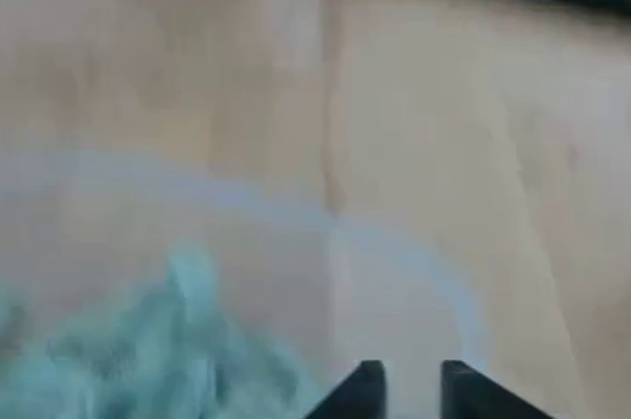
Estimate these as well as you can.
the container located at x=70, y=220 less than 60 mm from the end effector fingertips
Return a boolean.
False
